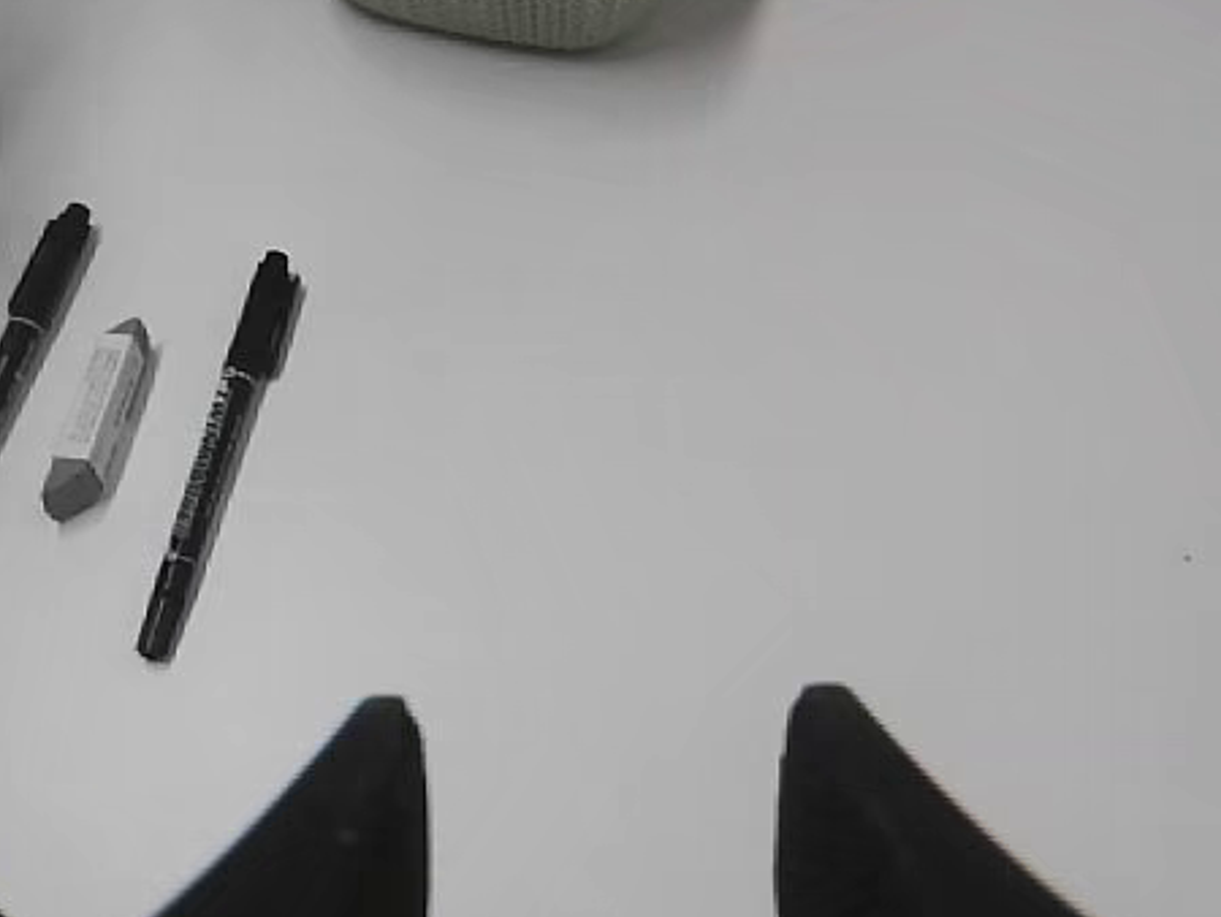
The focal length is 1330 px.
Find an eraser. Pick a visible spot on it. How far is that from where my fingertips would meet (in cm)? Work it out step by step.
Where the fingertips would meet: at (610, 796), depth ~ 12.1 cm
Eraser: at (96, 419), depth ~ 37.5 cm
Forward = object depth - fingertip depth = 37.5 - 12.1 = 25.4 cm
Right of the fingertips ~ -14.6 cm
Down from the fingertips ~ -5.3 cm
Distance = sqrt(forward**2 + right**2 + down**2) = sqrt(25.4**2 + (-14.6)**2 + (-5.3)**2) = 29.8 cm
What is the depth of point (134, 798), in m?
0.334
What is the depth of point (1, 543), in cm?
36.9
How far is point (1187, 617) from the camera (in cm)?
37.8
